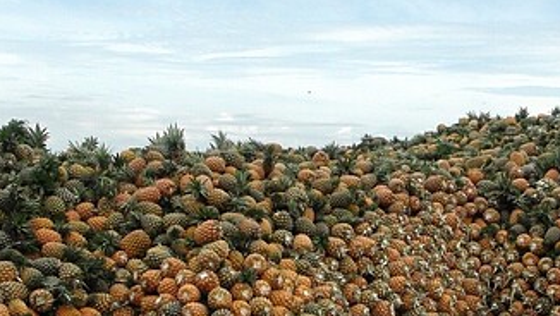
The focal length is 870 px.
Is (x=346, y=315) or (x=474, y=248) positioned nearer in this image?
(x=346, y=315)

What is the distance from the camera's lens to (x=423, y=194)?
9.86 meters

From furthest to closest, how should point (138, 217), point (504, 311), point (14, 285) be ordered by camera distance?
point (504, 311), point (138, 217), point (14, 285)

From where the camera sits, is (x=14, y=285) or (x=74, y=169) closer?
(x=14, y=285)

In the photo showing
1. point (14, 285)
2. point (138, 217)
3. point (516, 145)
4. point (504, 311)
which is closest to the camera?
point (14, 285)

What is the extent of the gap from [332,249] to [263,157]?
5.03 ft

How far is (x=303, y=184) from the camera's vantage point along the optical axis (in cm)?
877

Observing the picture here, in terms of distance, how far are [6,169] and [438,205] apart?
4.66m

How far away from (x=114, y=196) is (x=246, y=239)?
153 centimetres

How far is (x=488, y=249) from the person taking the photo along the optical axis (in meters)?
9.85

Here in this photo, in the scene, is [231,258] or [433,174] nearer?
[231,258]

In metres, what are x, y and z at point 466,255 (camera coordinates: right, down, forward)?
(2.08, 1.08, 9.65)

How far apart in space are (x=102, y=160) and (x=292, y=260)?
236 cm

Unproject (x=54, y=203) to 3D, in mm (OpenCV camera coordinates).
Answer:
(-1922, 391, 7510)

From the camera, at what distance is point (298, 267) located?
7587 millimetres

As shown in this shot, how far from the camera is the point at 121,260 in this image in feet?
24.0

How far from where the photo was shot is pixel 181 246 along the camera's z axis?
725 cm

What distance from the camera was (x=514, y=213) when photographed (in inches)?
395

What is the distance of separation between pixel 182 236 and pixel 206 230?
275mm

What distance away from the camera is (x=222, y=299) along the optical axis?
258 inches

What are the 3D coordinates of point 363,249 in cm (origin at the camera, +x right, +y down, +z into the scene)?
(79, 87, 824)

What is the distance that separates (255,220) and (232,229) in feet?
1.45

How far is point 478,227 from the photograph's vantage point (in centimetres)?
1000
